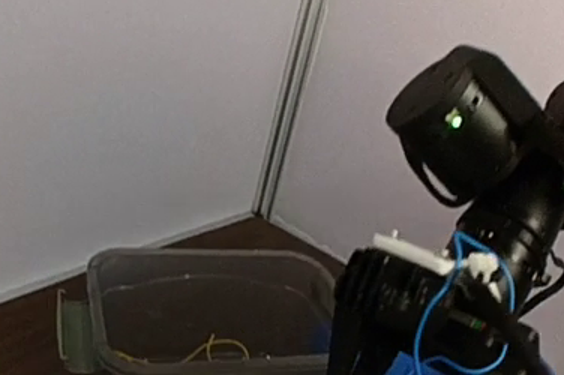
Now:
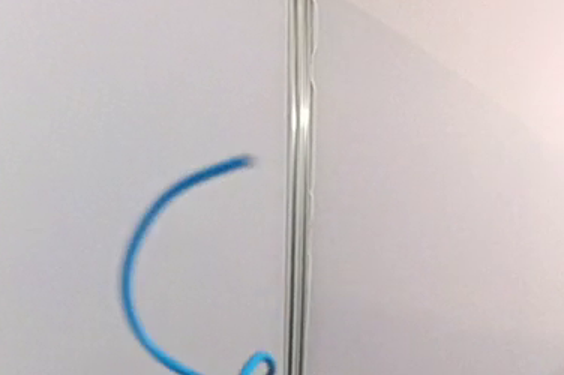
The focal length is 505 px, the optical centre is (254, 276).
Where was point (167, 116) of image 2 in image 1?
out of view
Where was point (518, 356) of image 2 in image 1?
hidden
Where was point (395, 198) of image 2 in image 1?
out of view
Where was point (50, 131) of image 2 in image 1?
out of view
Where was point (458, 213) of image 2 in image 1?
out of view
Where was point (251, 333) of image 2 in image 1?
[247, 70]
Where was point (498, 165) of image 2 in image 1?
out of view
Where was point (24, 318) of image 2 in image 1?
out of view
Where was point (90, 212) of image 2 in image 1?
out of view
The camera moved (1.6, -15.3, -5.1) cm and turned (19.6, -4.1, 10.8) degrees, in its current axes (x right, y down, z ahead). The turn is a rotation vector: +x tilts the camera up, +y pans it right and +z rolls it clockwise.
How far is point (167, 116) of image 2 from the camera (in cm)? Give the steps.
In image 1: out of view, so can't triangulate
Depth by eye ≈ 66.9 cm
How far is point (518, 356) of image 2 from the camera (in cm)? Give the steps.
In image 1: hidden, so can't triangulate
Depth by eye ≈ 70.5 cm
